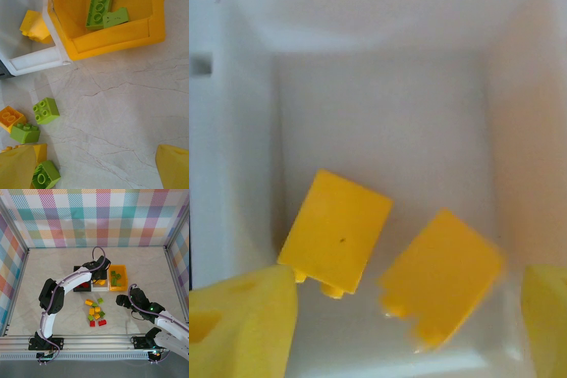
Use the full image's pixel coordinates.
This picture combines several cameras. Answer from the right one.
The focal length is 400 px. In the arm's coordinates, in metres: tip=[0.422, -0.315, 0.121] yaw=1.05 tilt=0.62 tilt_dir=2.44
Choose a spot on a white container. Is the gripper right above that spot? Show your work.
White container: at (392, 11)
Spot straight below the gripper: (381, 241)
Gap right in the image ≈ 0.001 m
Gap up in the image ≈ 0.087 m
Image right, in the arm's axes = (cos(yaw), sin(yaw)) = (cos(1.05), sin(1.05)) = (0.498, 0.867)
Image up, in the arm's axes = (-sin(yaw), cos(yaw)) = (-0.867, 0.498)
Move = gap right × image right + gap up × image up = 0.001 × (0.498, 0.867) + 0.087 × (-0.867, 0.498) = (-0.075, 0.044) m
Target = tip + move = (0.422, -0.315) + (-0.075, 0.044) = (0.347, -0.271) m
Length of the move = √((-0.075)² + 0.044²) = 0.087 m
Lined up (within 0.02 m)? 0.087 ≥ 0.02, so no
